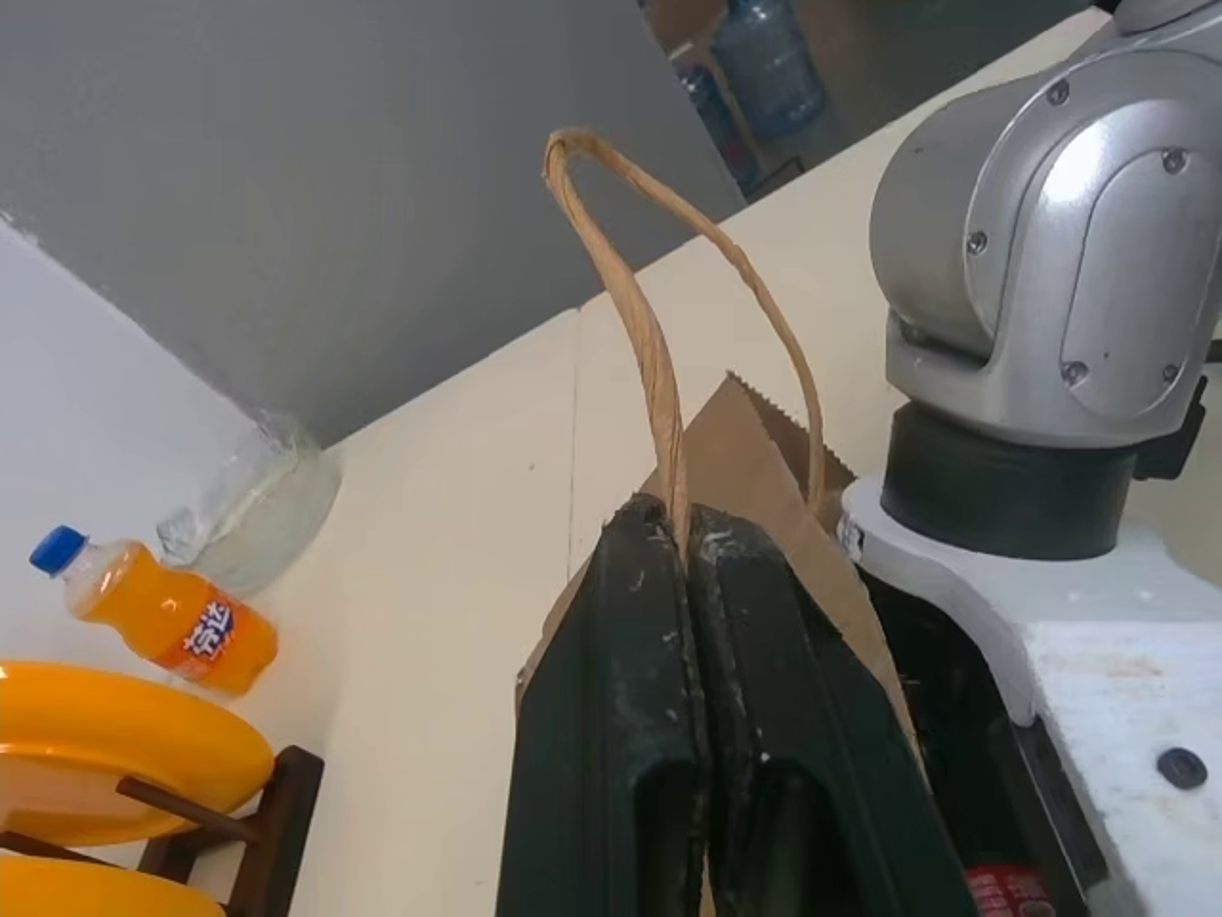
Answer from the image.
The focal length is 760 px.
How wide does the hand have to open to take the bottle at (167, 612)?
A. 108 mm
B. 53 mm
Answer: B. 53 mm
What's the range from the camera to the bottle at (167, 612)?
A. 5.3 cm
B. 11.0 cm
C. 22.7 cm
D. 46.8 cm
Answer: D. 46.8 cm
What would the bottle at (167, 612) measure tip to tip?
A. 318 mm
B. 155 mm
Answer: B. 155 mm
